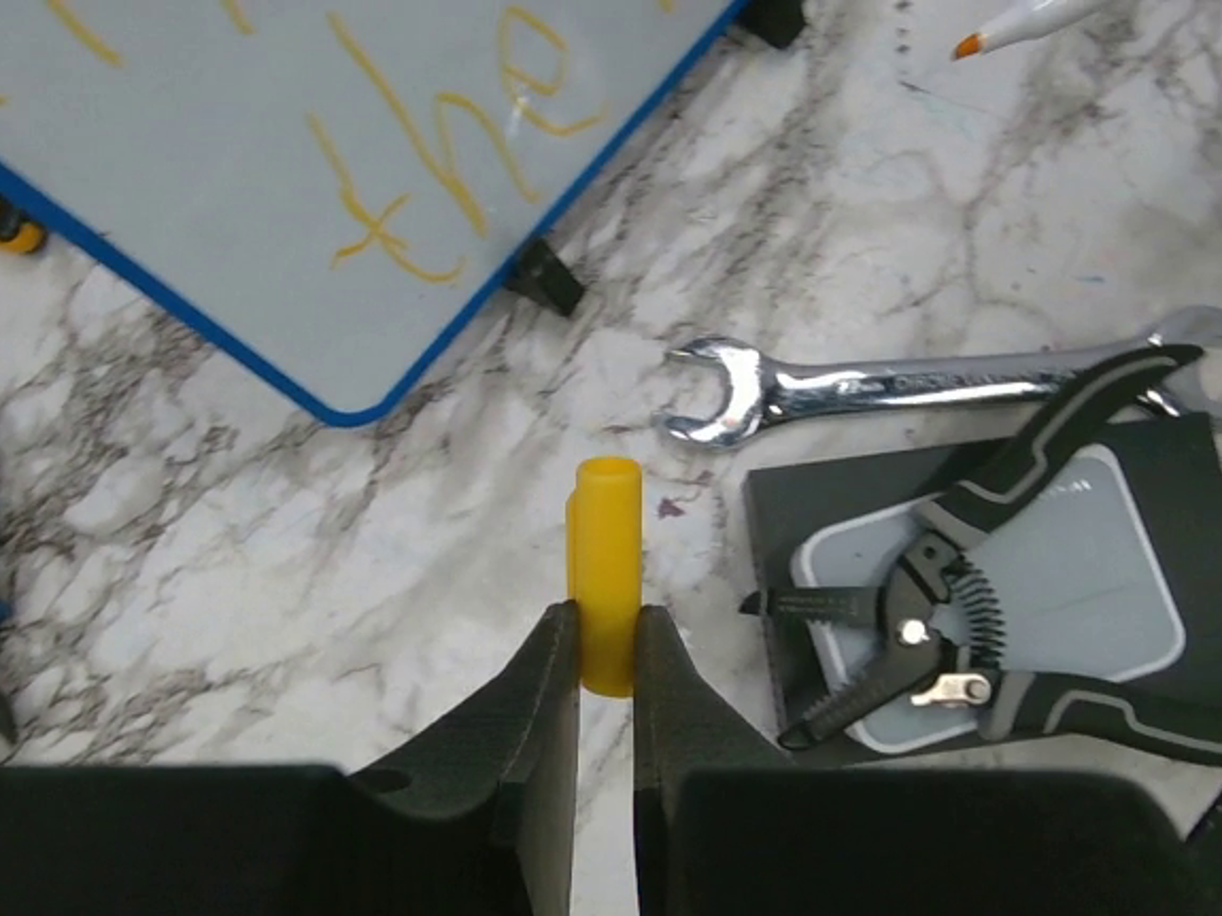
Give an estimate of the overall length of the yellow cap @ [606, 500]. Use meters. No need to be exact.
Estimated 0.04 meters.
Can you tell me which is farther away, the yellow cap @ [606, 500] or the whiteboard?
The farther one is the whiteboard.
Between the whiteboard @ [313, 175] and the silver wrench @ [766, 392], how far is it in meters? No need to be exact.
Just about 0.16 meters.
